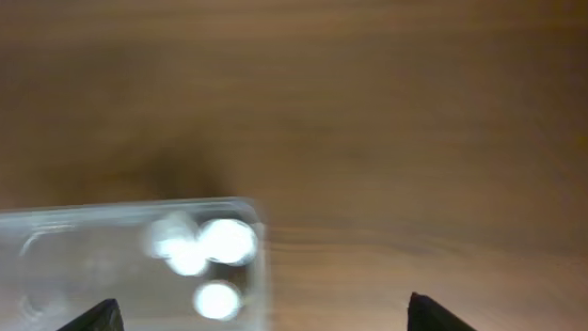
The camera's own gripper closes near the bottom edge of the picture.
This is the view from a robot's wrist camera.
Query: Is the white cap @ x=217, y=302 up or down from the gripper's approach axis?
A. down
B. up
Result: A
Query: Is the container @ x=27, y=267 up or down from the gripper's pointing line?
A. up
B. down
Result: B
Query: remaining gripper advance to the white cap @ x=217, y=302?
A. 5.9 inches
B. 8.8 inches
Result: A
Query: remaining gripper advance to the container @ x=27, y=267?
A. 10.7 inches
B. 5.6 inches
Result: A
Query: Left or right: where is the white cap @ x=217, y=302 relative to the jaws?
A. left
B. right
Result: A
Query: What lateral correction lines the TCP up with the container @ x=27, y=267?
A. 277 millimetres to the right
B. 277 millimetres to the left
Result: B
